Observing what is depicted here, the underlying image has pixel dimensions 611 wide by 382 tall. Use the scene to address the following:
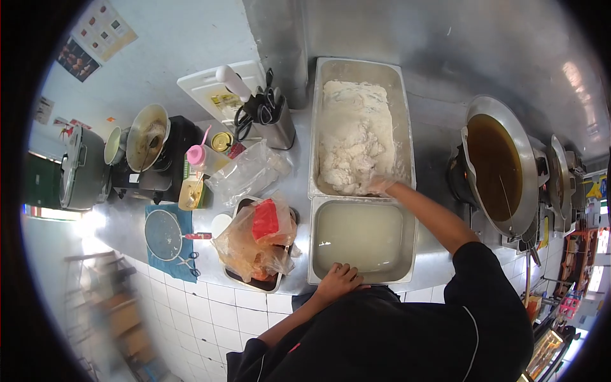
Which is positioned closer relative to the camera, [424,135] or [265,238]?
[265,238]

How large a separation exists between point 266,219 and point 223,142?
0.305 metres

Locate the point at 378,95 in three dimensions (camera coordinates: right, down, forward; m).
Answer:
(0.230, -0.404, 0.743)

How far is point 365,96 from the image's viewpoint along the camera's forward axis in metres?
0.740

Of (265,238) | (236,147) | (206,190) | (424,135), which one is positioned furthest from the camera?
(424,135)

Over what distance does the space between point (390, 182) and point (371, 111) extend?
36.2 cm

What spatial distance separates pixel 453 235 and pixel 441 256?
0.393m

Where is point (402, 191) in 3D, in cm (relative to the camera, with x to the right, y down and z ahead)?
(20.4, 0.5, 47.8)

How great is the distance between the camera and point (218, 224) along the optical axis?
625 millimetres

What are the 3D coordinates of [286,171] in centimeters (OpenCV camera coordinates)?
(-13.5, -6.5, 68.6)

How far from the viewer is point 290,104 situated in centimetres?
69.6

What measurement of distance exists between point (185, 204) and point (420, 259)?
95.7 centimetres

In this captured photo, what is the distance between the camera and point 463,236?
0.320 metres

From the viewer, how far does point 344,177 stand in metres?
0.593

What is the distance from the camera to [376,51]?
578 mm

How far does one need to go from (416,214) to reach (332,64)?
1.962 ft

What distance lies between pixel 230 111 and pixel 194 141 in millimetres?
317

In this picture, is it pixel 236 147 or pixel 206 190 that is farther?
pixel 206 190

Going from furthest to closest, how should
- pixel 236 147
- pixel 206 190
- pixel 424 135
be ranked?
pixel 424 135 > pixel 206 190 > pixel 236 147

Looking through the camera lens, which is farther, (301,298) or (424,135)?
(424,135)

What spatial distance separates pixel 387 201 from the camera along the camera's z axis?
54.1 cm

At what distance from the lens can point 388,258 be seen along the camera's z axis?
0.604m

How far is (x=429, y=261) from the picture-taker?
0.645m
